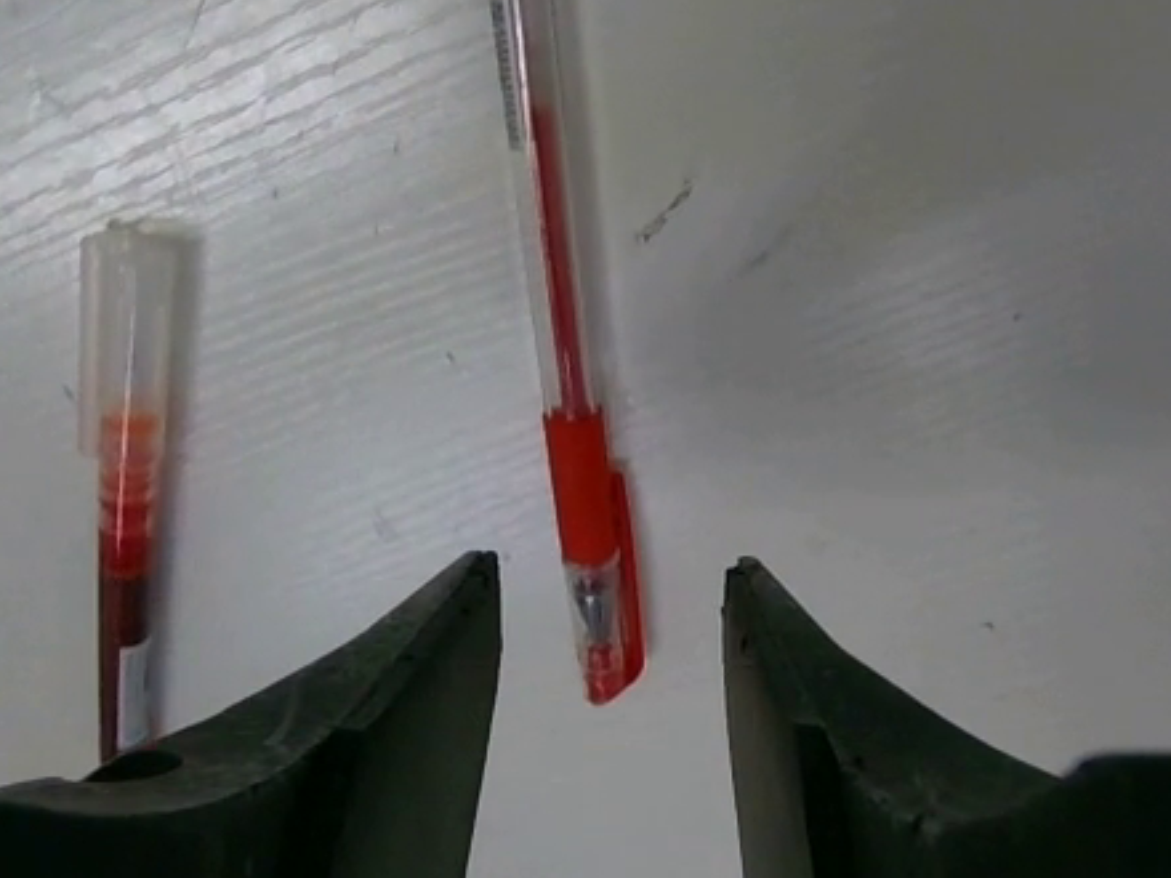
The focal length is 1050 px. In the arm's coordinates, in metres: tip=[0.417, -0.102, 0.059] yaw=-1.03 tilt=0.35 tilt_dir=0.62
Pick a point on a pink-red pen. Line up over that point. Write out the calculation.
Pink-red pen: pixel (592, 506)
Spot straight below the gripper: (624, 435)
Gap right in the image ≈ -0.006 m
Gap up in the image ≈ -0.012 m
Image right, in the arm's axes = (cos(yaw), sin(yaw)) = (cos(-1.03), sin(-1.03)) = (0.515, -0.857)
Image up, in the arm's axes = (-sin(yaw), cos(yaw)) = (0.857, 0.515)
Move = gap right × image right + gap up × image up = -0.006 × (0.515, -0.857) + (-0.012) × (0.857, 0.515) = (-0.013, -0.001) m
Target = tip + move = (0.417, -0.102) + (-0.013, -0.001) = (0.404, -0.103) m
Length of the move = √((-0.013)² + (-0.001)²) = 0.013 m
Already lined up (within 0.02 m)? 0.013 < 0.02, so yes
